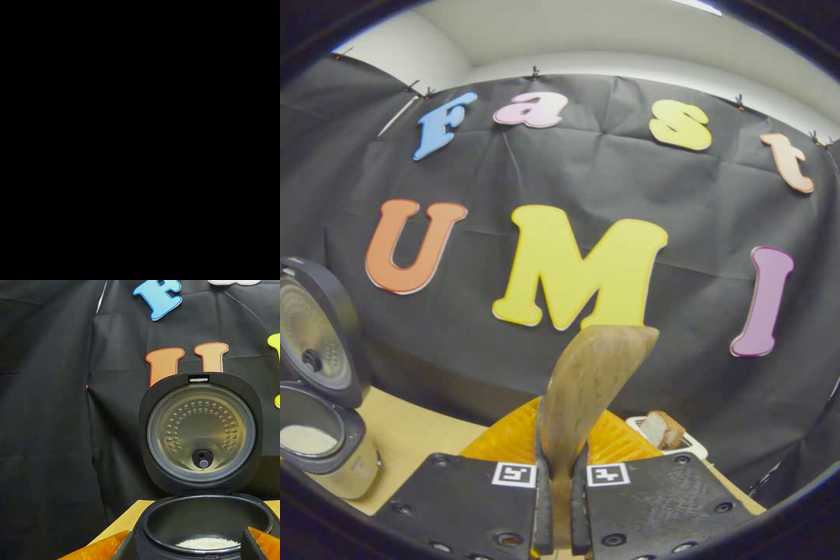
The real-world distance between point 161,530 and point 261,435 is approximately 25 cm.
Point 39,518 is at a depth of 72 cm.
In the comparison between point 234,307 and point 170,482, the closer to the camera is point 170,482.
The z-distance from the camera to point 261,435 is 33 cm.
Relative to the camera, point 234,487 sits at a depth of 37 cm.
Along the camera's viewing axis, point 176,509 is 34 cm out.
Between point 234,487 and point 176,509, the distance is 12 cm.
